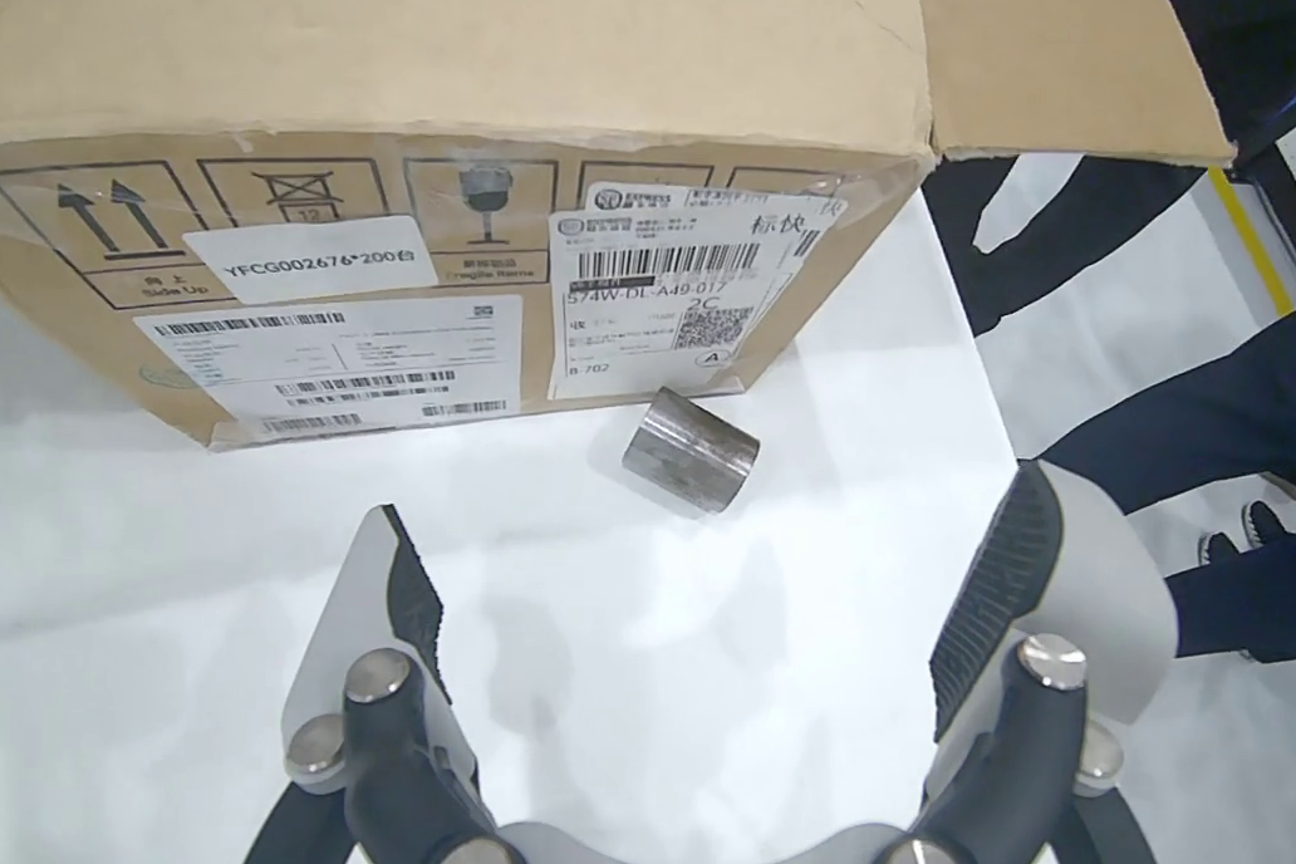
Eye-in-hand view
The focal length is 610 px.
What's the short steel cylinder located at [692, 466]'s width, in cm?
roughly 4.8 cm
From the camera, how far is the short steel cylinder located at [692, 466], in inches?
About 9.9 in from the camera.
